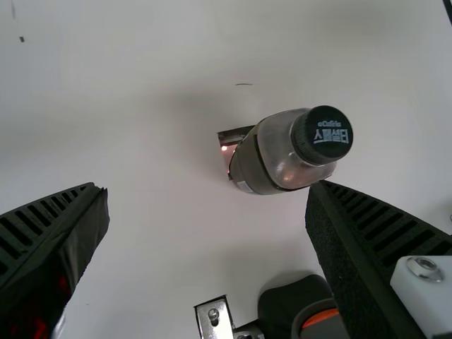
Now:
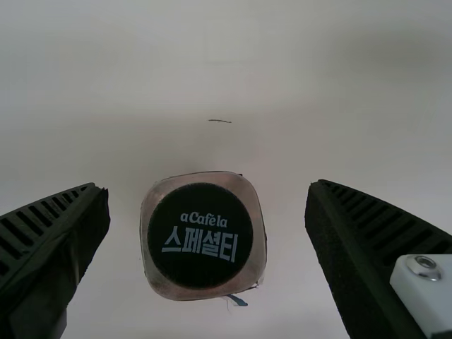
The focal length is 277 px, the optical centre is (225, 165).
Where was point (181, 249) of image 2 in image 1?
[323, 140]
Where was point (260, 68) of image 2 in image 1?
[266, 42]
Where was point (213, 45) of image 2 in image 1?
[227, 25]
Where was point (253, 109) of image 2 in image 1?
[267, 74]
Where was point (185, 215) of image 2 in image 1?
[320, 123]
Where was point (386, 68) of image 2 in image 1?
[353, 33]
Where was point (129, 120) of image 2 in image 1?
[176, 93]
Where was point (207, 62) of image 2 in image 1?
[226, 40]
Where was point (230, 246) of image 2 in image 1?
[345, 135]
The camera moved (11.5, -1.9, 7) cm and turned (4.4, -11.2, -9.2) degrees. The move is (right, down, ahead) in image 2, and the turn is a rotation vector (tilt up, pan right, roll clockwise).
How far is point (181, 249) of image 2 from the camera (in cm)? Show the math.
Match in image 1: (323, 140)
Lens distortion: small
Without the rotation = (323, 140) rotated by (-4.4, 11.2, 9.2) degrees = (390, 182)
Disparity in x = 390 - 181 = 209 px
Pixels from centre = 390 - 225 = 165 px
Depth = (focal length · move right - pixels from centre · move ahead) / disparity = (277 · 11.5 - 165 · 7) / 209 = (3185.5 - 1155) / 209 = 2030.5 / 209 = 9.7 cm
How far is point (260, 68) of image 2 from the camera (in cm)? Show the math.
Match in image 1: (266, 42)
Lens distortion: small
Without the rotation = (266, 42) rotated by (-4.4, 11.2, 9.2) degrees = (340, 73)
Disparity in x = 340 - 260 = 80 px
Pixels from centre = 340 - 225 = 115 px
Depth = (focal length · move right - pixels from centre · move ahead) / disparity = (277 · 11.5 - 115 · 7) / 80 = (3185.5 - 805) / 80 = 2380.5 / 80 = 29.8 cm
